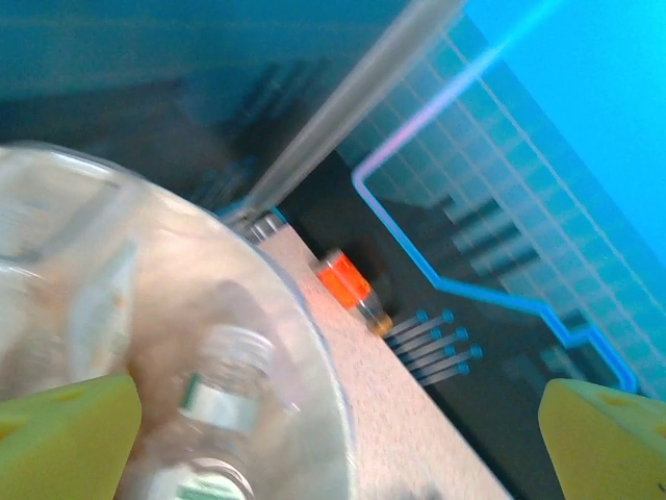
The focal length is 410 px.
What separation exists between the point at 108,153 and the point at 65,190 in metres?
0.098

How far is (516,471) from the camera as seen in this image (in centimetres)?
70.9

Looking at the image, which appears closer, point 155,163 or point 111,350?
point 111,350

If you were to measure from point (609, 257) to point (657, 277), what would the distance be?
55mm

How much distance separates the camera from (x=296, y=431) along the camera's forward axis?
233 mm

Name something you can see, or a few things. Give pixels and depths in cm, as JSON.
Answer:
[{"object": "cream-white bin", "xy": [312, 417], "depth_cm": 22.7}, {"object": "orange bottle", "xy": [352, 289], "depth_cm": 64.4}]

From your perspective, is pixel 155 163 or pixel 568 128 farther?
pixel 568 128

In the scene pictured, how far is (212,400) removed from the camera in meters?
0.224

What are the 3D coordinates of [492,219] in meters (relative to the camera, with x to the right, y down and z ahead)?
(0.215, -0.041, 0.545)

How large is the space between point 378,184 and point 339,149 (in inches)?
3.12

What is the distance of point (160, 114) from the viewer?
0.290m

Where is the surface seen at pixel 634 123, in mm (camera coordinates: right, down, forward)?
(321, -134, 427)

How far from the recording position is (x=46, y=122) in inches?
8.62

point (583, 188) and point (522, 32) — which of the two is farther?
point (583, 188)

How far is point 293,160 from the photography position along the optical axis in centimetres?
62.7

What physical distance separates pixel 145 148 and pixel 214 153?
0.379 feet

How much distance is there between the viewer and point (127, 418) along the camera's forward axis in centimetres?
8.9

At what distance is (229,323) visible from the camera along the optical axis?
0.875 ft
